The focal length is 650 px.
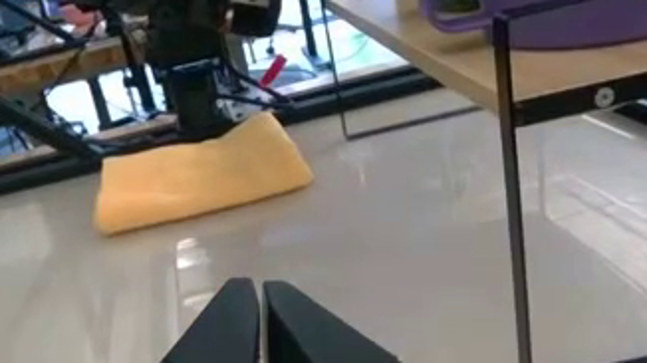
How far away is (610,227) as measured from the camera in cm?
45.9

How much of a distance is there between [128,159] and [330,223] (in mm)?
239

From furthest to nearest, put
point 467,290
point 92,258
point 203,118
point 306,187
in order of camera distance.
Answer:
1. point 203,118
2. point 306,187
3. point 92,258
4. point 467,290

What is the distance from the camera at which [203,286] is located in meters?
0.460

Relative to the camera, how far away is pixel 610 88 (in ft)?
0.880

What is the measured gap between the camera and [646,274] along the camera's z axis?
405 mm

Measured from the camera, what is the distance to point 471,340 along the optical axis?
14.62 inches

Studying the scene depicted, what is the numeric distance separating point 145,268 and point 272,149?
0.568ft

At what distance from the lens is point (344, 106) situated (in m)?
0.783

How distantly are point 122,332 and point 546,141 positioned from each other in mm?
398

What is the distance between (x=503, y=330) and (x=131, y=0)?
375mm

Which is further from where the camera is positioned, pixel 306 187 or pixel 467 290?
pixel 306 187

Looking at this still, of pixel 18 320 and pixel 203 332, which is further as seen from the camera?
pixel 18 320

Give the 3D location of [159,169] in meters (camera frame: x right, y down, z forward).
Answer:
(-0.161, -0.012, 0.619)

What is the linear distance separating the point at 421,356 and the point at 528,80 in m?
0.162

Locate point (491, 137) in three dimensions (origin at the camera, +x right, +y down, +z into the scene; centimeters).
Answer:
(15.1, -4.0, 63.3)

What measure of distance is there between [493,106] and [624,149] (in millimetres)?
327

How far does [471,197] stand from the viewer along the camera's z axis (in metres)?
0.528

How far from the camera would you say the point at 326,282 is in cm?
44.4

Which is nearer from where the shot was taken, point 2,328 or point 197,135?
point 2,328

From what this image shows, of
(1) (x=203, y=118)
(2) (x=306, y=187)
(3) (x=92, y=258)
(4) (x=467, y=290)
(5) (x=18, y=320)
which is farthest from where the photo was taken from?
(1) (x=203, y=118)

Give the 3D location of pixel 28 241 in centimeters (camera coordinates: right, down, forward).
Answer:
(-28.3, 5.7, 58.4)

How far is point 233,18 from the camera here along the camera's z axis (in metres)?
0.569
